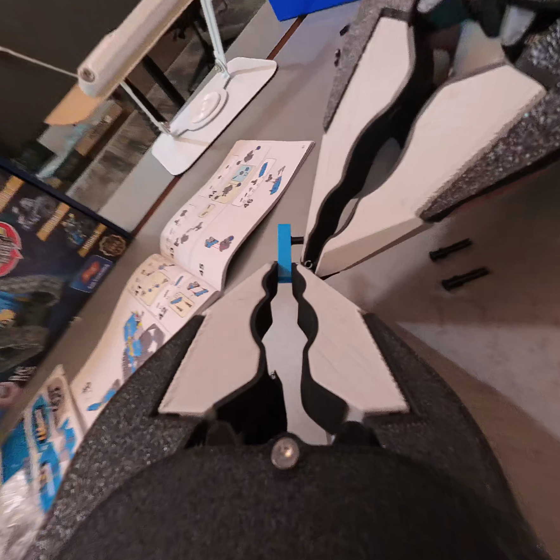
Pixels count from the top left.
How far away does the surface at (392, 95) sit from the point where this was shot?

About 92 mm from the camera.

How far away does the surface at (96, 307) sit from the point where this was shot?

About 352 mm from the camera.

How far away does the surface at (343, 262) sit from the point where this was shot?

About 121 mm from the camera.

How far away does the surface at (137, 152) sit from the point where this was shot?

About 2598 mm from the camera.

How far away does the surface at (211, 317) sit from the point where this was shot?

About 93 mm from the camera.

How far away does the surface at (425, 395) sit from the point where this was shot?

About 64 mm from the camera.

